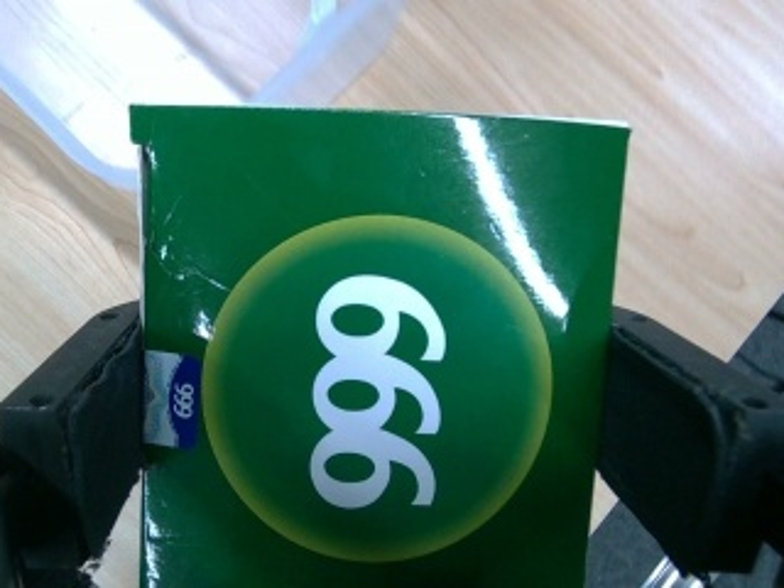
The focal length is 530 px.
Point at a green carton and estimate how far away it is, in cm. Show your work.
Position in the image: (378, 246)
Edge pixels: (148, 346), (604, 355)
Apparent span = √((604 − 148)² + (355 − 346)²) = 456 px
Physical span ≈ 7.2 cm
Distance = focal length × physical span / apparent span = 530 × 7.2 / 456 = 8.4 cm
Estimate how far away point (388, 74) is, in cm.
29.7
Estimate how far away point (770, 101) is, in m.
0.314
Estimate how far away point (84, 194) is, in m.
0.279
